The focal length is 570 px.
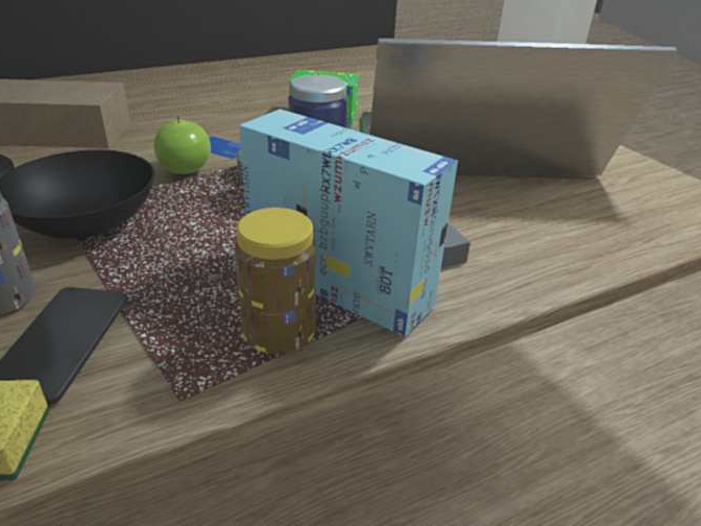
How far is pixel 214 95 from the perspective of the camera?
3.645ft

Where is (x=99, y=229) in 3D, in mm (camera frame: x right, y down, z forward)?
(-283, -38, 631)

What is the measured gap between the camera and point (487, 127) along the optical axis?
770mm

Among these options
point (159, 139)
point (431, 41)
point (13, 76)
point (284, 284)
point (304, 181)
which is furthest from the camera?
point (13, 76)

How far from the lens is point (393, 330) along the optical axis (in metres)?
0.545

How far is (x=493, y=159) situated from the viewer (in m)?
0.821

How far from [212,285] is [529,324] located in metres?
0.331

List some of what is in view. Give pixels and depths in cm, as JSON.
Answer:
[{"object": "card", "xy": [224, 147], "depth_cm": 90.0}, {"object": "phone", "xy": [59, 340], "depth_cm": 50.4}]

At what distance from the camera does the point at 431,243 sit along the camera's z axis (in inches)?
20.06

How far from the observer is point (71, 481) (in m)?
0.401

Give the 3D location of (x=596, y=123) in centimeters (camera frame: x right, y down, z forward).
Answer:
(32.7, -18.6, 76.4)

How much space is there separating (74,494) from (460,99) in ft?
1.976

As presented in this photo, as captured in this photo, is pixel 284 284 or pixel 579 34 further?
pixel 579 34

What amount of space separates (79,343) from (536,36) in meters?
2.152

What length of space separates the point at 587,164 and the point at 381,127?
1.019ft

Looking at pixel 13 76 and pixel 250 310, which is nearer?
pixel 250 310

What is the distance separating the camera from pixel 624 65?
2.251ft

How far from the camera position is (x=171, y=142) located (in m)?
0.762
